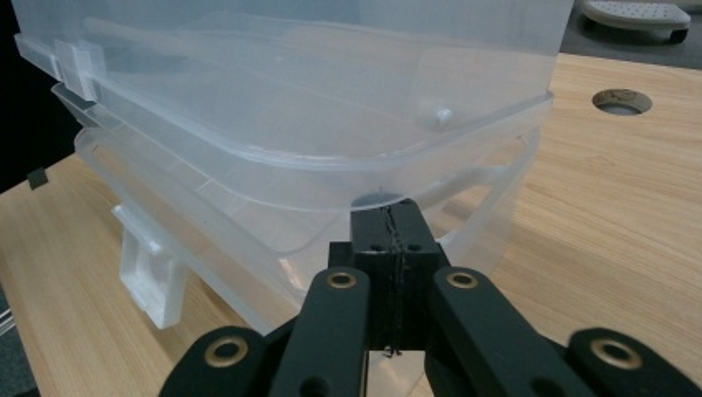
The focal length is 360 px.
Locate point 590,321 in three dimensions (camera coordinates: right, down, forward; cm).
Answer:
(14.7, 7.5, 21.7)

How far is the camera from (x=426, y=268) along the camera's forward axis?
0.268ft

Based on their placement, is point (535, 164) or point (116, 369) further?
point (535, 164)

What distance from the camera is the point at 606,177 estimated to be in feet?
0.959

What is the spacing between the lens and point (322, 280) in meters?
0.073

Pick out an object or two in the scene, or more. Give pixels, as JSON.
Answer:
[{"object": "box", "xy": [274, 141]}]

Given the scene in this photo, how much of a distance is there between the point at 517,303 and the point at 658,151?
0.198 m

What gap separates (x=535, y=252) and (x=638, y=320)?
2.68 inches

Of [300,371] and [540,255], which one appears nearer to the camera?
[300,371]

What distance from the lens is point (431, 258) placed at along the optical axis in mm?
81

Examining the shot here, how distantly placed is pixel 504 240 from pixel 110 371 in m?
0.298

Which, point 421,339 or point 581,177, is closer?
point 421,339

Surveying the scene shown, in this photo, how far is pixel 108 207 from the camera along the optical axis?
39.7cm

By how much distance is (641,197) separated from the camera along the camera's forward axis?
0.273 m

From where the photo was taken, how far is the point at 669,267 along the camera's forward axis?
0.231 m

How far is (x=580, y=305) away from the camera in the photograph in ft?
0.739

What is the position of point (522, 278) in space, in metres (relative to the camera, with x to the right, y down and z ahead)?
(0.118, 0.054, 0.245)

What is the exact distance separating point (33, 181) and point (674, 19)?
202.1 centimetres
